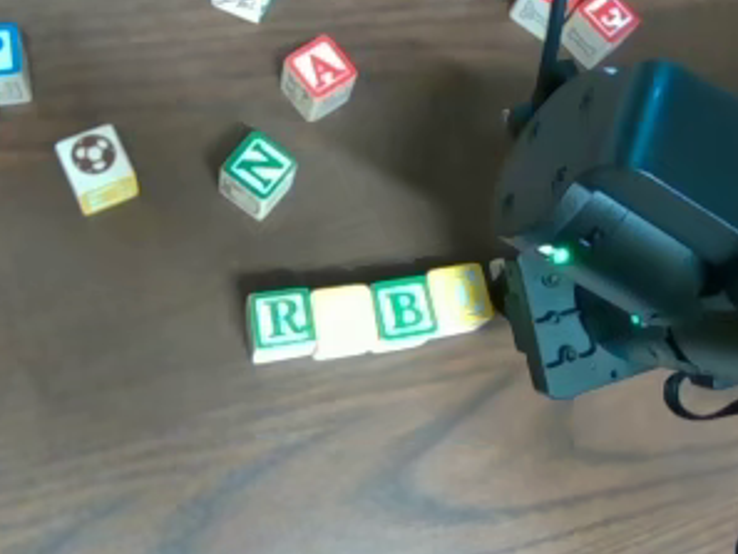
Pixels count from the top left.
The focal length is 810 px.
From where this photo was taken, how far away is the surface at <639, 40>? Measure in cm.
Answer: 52 cm
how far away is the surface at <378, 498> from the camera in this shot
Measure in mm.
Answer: 407 mm
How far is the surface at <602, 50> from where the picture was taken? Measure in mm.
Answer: 484 mm
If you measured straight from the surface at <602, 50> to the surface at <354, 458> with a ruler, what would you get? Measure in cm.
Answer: 28 cm
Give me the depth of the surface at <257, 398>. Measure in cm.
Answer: 41 cm
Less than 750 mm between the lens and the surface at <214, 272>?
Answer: Yes
